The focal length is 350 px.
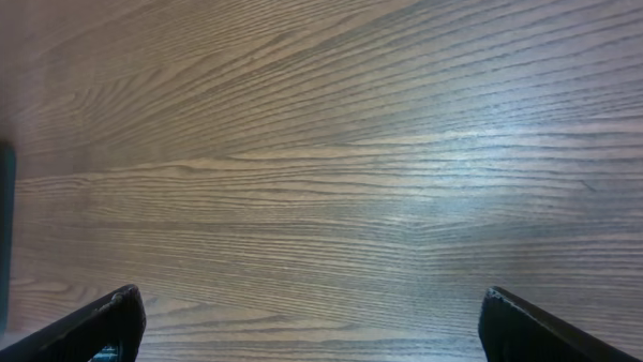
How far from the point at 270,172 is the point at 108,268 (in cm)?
28.5

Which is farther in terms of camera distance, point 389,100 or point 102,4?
point 102,4

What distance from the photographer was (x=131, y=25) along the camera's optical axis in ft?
1.500

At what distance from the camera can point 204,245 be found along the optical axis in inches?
15.30

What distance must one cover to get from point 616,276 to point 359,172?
194 mm

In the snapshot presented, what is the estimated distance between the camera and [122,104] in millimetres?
458

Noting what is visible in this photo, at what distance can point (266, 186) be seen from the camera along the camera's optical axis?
35.7 cm

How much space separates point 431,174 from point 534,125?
3.19 inches

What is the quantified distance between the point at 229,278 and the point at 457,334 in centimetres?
22.7

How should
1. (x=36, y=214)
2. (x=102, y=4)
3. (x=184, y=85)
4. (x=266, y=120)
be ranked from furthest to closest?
(x=36, y=214)
(x=102, y=4)
(x=184, y=85)
(x=266, y=120)

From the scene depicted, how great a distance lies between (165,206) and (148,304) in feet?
0.412

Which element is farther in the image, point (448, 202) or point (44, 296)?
point (44, 296)

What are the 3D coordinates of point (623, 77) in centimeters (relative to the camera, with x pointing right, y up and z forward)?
(20.5, 7.0, 24.0)

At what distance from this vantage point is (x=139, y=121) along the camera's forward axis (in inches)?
17.42

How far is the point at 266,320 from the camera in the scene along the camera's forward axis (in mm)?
351

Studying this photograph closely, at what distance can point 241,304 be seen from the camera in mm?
364

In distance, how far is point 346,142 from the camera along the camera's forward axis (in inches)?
12.66

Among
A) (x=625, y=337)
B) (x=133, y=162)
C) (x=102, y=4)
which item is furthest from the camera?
(x=102, y=4)

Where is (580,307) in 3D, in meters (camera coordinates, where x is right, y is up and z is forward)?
(0.179, -0.088, 0.246)

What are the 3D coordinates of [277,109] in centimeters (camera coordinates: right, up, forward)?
(-4.6, 7.3, 35.5)

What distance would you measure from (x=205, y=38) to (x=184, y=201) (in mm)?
194

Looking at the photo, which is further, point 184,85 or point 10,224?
point 10,224

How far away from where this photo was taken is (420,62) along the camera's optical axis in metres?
0.296
